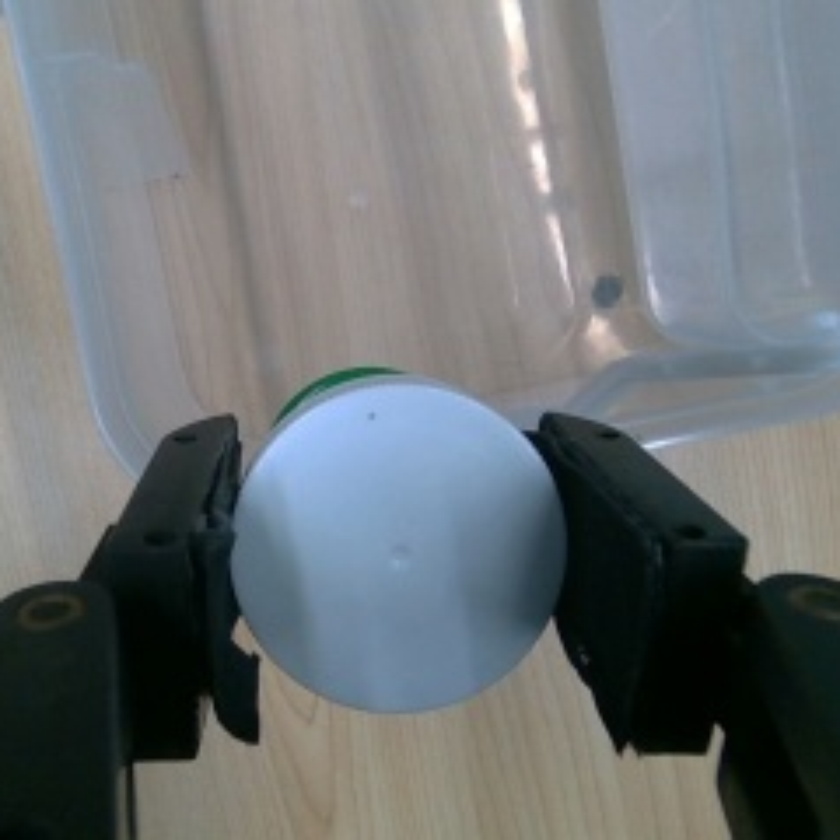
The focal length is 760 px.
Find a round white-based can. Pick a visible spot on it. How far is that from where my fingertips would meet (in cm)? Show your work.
Where the fingertips would meet: pixel (384, 464), depth ≈ 11.2 cm
Round white-based can: pixel (390, 544), depth ≈ 8.4 cm
Ahead = object depth − fingertip depth = 8.4 − 11.2 = -2.8 cm
Right of the fingertips ≈ -0.2 cm
Down from the fingertips ≈ 0.7 cm
Straight-line distance = √(ahead² + right² + down²) = √((-2.8)² + (-0.2)² + 0.7²) = 2.9 cm
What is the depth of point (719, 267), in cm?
26.5
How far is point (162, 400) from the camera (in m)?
0.25
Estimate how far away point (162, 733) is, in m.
0.07
